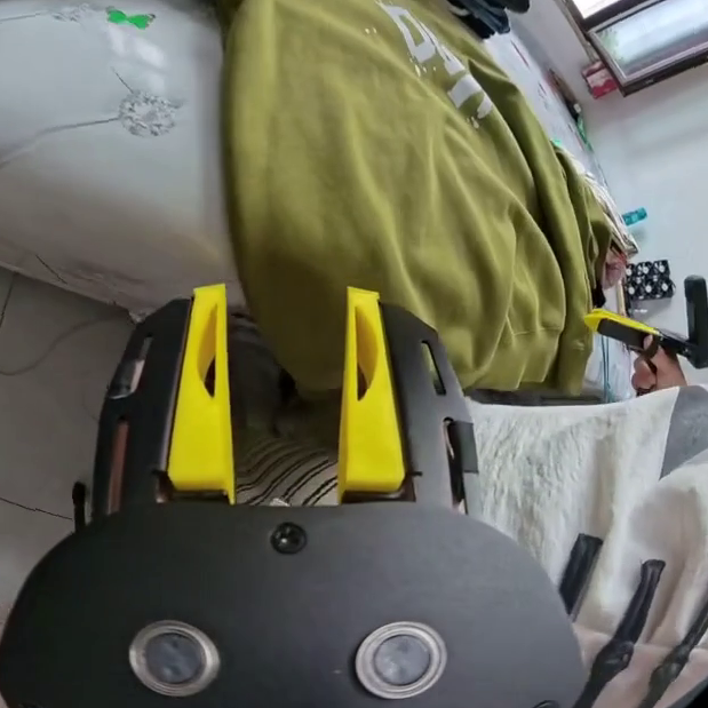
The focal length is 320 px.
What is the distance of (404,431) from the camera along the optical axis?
0.263 feet

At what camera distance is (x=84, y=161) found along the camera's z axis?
12.3 centimetres

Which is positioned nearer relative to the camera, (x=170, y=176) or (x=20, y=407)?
(x=170, y=176)

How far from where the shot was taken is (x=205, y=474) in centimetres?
6.4

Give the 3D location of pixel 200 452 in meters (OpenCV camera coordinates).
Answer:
(-0.033, 0.024, 0.067)

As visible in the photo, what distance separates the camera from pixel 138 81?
0.130 metres

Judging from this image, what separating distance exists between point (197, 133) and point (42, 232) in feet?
0.457

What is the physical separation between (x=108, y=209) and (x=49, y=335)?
964mm

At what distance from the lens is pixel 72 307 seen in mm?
751

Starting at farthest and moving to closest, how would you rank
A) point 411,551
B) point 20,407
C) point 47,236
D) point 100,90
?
point 20,407 → point 47,236 → point 100,90 → point 411,551

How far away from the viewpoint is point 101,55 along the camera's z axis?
10.8 cm

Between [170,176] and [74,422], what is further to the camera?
[74,422]

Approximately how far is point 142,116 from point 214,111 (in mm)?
52

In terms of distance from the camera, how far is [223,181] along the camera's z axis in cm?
17.3

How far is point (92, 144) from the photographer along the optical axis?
0.122 meters

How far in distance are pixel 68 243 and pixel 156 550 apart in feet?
0.788

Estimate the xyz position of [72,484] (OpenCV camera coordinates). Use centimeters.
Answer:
(-87.6, 48.7, 75.8)

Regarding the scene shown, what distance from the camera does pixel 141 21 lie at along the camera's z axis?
0.397 ft

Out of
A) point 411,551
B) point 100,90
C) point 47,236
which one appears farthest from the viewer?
point 47,236

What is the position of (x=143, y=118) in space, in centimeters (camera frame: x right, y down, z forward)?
(-13.2, -14.8, 13.8)

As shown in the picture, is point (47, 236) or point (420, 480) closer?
point (420, 480)

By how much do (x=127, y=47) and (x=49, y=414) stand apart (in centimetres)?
107.7
